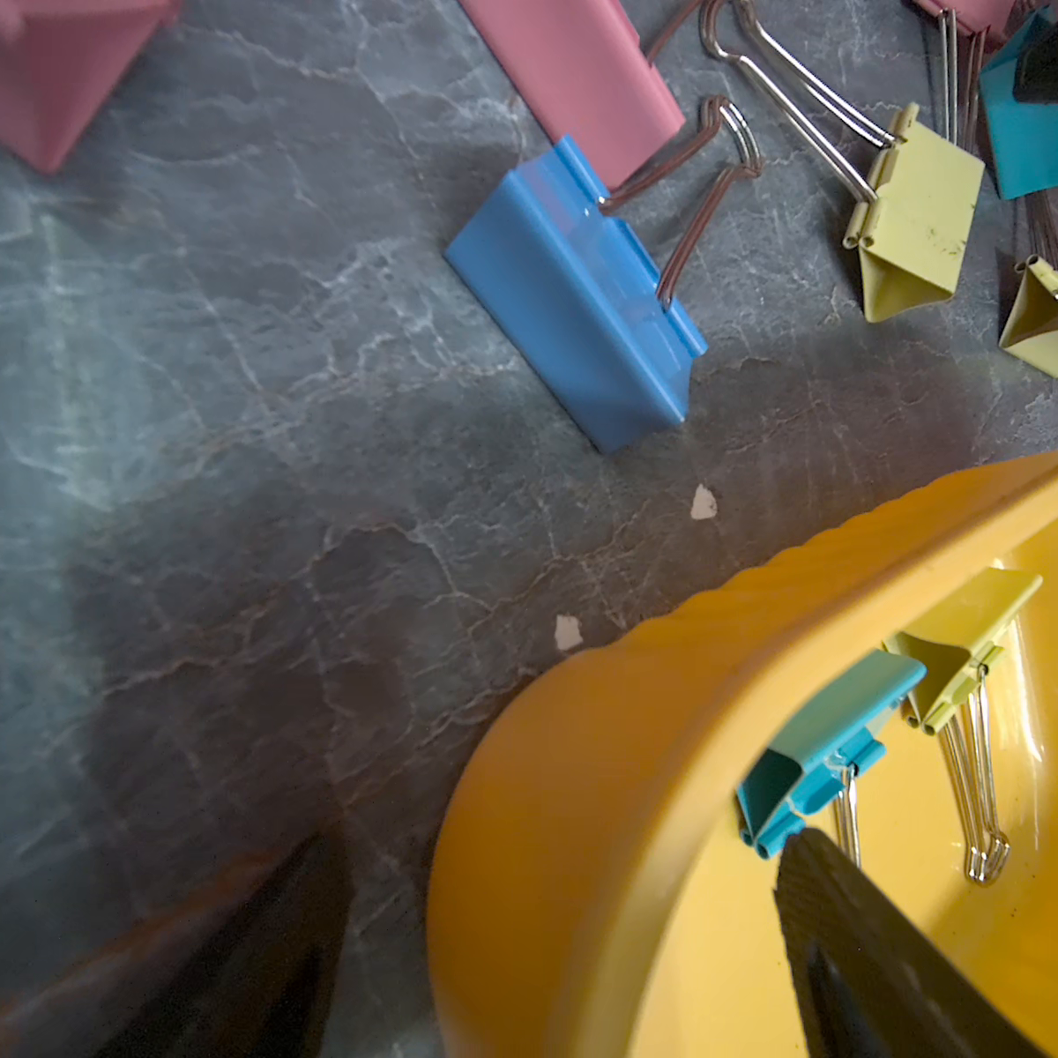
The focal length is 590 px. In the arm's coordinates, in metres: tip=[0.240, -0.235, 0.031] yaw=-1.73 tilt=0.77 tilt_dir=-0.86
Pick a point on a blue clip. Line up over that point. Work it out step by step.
Blue clip: pixel (825, 743)
Spot straight below the gripper: (501, 812)
Offset right in the picture ≈ 0.064 m
Offset up in the picture ≈ 0.008 m
Picture right, in the arm's axes = (cos(yaw), sin(yaw)) = (cos(-1.73), sin(-1.73)) = (-0.159, -0.987)
Picture up, in the arm's axes = (-sin(yaw), cos(yaw)) = (0.987, -0.159)
Move = offset right × picture right + offset up × picture up = 0.064 × (-0.159, -0.987) + 0.008 × (0.987, -0.159) = (-0.002, -0.064) m
New position = tip + move = (0.240, -0.235) + (-0.002, -0.064) = (0.238, -0.299) m
Length of the move = √((-0.002)² + (-0.064)²) = 0.064 m
Lined up to begin with (within 0.02 m)? 0.064 ≥ 0.02, so no
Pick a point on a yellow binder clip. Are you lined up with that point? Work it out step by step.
Yellow binder clip: pixel (1048, 336)
Spot straight below the gripper: (501, 812)
Offset right in the picture ≈ 0.228 m
Offset up in the picture ≈ 0.130 m
Picture right, in the arm's axes = (cos(yaw), sin(yaw)) = (cos(-1.73), sin(-1.73)) = (-0.159, -0.987)
Picture up, in the arm's axes = (-sin(yaw), cos(yaw)) = (0.987, -0.159)
Move = offset right × picture right + offset up × picture up = 0.228 × (-0.159, -0.987) + 0.130 × (0.987, -0.159) = (0.092, -0.246) m
New position = tip + move = (0.240, -0.235) + (0.092, -0.246) = (0.332, -0.481) m
Length of the move = √(0.092² + (-0.246)²) = 0.263 m
Lined up (within 0.02 m)? 0.263 ≥ 0.02, so no
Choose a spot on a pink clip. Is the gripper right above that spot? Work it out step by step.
Pink clip: pixel (566, 46)
Spot straight below the gripper: (501, 812)
Offset right in the picture ≈ 0.007 m
Offset up in the picture ≈ 0.142 m
Picture right, in the arm's axes = (cos(yaw), sin(yaw)) = (cos(-1.73), sin(-1.73)) = (-0.159, -0.987)
Picture up, in the arm's axes = (-sin(yaw), cos(yaw)) = (0.987, -0.159)
Move = offset right × picture right + offset up × picture up = 0.007 × (-0.159, -0.987) + 0.142 × (0.987, -0.159) = (0.139, -0.029) m
New position = tip + move = (0.240, -0.235) + (0.139, -0.029) = (0.379, -0.264) m
Length of the move = √(0.139² + (-0.029)²) = 0.142 m
Lined up (within 0.02 m)? 0.142 ≥ 0.02, so no
